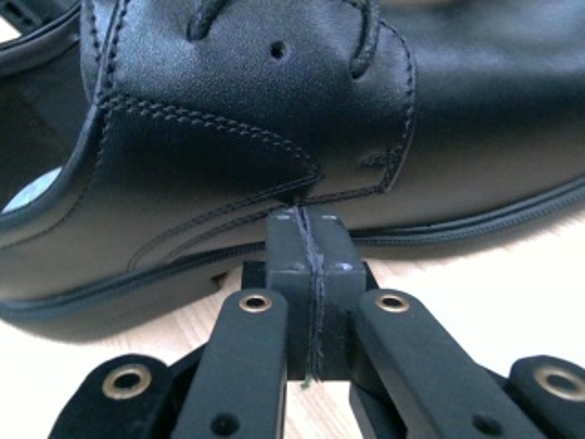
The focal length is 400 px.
[request] Need to know the nearer one: the spot at pixel (161,335) or the spot at pixel (574,182).
(A) the spot at pixel (161,335)
(B) the spot at pixel (574,182)
[reply] (B) the spot at pixel (574,182)
[request] In this picture, how far from the camera is the spot at pixel (529,202)?
(A) 0.08 m
(B) 0.13 m
(C) 0.22 m
[reply] (B) 0.13 m
[request] Is the spot at pixel (373,46) further away from the camera than the spot at pixel (492,306)?
(A) Yes
(B) No
[reply] (B) No
[request] How far is the spot at pixel (220,154) from me, looking through this camera?
(A) 0.42 m
(B) 0.09 m
(C) 0.19 m
[reply] (B) 0.09 m
[request] please estimate depth for the spot at pixel (329,255)
(A) 0.08 m
(B) 0.16 m
(C) 0.04 m
[reply] (A) 0.08 m
[request] Estimate the real-world distance between the spot at pixel (529,202) and the spot at pixel (220,154).
(A) 0.10 m
(B) 0.19 m
[reply] (A) 0.10 m
